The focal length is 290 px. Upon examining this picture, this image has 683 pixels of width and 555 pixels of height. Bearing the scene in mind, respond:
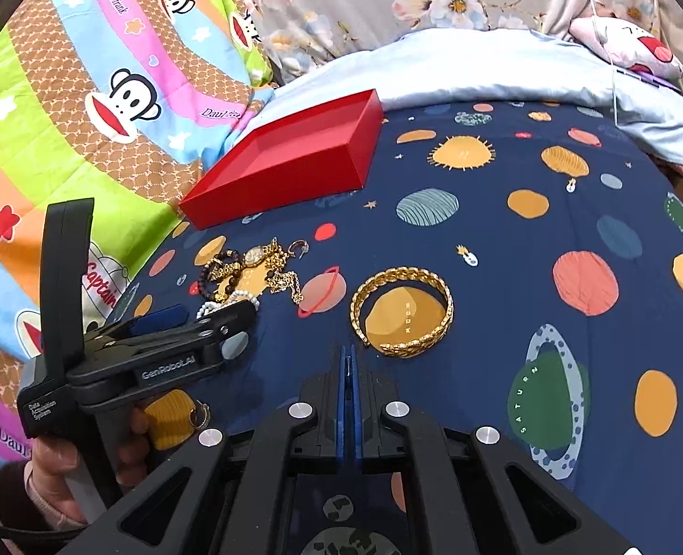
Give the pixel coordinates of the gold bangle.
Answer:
(402, 312)

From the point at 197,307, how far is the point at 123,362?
14.8 centimetres

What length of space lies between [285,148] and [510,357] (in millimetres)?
451

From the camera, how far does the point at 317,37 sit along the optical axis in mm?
903

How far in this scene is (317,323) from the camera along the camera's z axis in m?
0.179

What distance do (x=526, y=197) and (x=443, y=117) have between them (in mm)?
223

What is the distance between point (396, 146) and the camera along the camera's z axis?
312 millimetres

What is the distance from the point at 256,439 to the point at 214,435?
1.2 cm

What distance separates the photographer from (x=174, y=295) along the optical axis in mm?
268

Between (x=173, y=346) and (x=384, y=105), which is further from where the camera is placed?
(x=384, y=105)

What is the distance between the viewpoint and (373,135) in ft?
1.075

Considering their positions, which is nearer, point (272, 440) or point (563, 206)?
point (272, 440)

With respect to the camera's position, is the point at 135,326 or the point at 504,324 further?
the point at 135,326

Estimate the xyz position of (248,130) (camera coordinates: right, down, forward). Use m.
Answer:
(-0.206, -0.323, 0.552)

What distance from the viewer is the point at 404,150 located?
29.6 centimetres

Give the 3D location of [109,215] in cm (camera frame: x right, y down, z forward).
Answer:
(-37.4, -10.1, 34.6)

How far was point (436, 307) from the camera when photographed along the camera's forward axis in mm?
154

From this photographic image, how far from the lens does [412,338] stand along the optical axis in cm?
14.8
